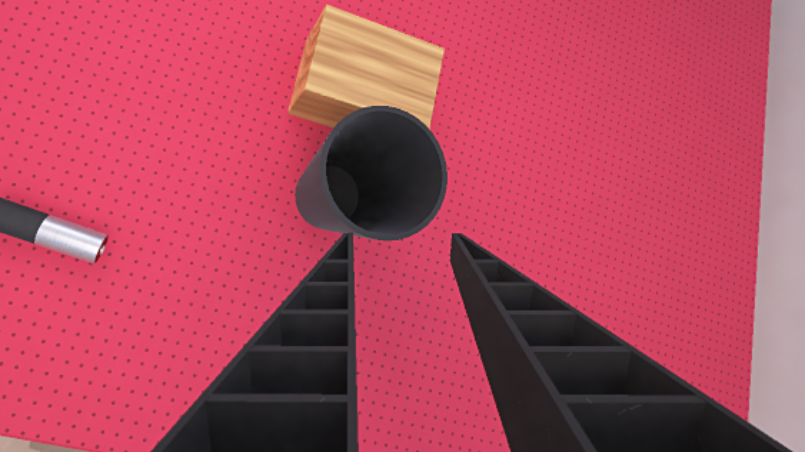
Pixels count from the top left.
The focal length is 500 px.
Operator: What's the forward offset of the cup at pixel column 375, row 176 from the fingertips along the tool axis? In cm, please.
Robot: Still 17.5 cm.
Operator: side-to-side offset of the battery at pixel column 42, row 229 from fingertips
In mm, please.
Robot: Around 191 mm to the left.
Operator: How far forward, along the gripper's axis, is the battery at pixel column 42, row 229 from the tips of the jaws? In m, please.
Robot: 0.120 m from the fingertips.
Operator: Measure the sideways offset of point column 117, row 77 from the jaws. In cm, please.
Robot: 16.8 cm to the left to line up with point column 117, row 77.
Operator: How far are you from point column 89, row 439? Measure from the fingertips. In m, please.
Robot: About 0.252 m straight-line.
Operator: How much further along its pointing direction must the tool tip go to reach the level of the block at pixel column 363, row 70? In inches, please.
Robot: 7.2 in in the pointing direction.
